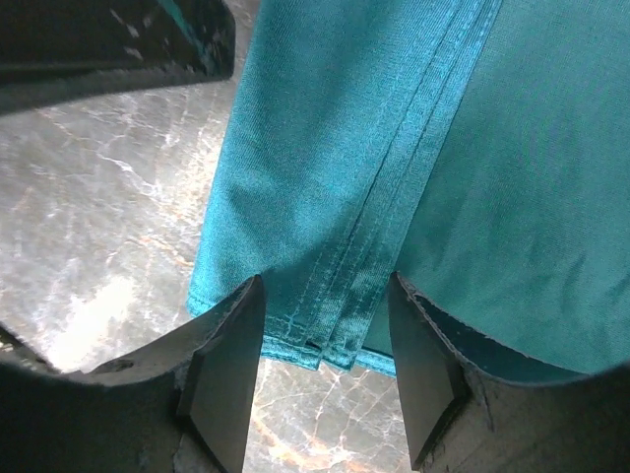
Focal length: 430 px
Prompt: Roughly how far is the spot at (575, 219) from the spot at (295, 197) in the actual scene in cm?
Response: 9.5 cm.

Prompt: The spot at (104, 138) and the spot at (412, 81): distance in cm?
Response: 11.4 cm.

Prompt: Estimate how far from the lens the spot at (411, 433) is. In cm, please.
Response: 10.8 cm.

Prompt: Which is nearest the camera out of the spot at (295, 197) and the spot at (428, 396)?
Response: The spot at (428, 396).

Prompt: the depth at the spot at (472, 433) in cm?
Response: 6.3 cm.

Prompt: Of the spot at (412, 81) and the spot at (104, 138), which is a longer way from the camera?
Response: The spot at (104, 138).

